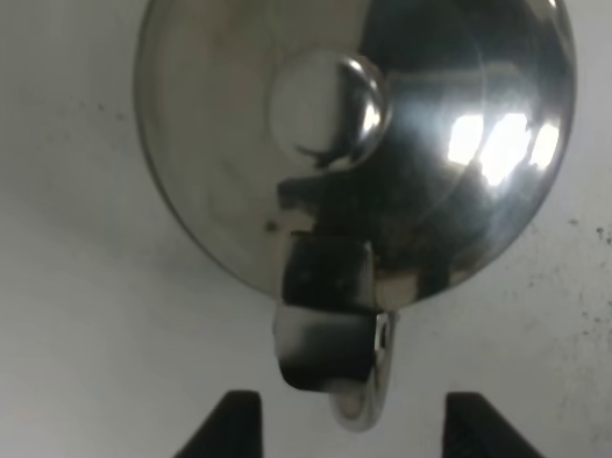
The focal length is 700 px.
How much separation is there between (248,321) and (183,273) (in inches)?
1.07

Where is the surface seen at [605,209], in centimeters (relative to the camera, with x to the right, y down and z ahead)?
(8.6, -0.5, 20.0)

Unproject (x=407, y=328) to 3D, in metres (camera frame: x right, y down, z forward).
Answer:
(0.032, 0.032, 0.222)

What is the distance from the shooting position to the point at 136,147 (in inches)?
9.31

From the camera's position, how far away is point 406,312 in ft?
0.73

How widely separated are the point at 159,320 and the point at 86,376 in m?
0.04

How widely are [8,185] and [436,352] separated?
0.16m

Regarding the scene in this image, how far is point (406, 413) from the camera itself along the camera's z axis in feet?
0.74

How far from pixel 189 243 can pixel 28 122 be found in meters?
0.07

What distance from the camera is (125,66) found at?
0.23 meters

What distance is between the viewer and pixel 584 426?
214 millimetres

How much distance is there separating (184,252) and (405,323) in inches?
3.03

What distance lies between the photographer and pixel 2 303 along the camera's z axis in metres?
0.26

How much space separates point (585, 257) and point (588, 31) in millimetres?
63

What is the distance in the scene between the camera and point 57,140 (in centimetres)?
24.3

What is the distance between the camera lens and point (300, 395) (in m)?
0.24

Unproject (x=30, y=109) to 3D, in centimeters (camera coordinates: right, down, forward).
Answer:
(-9.2, -4.0, 24.3)

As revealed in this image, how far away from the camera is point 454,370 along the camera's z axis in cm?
22.0
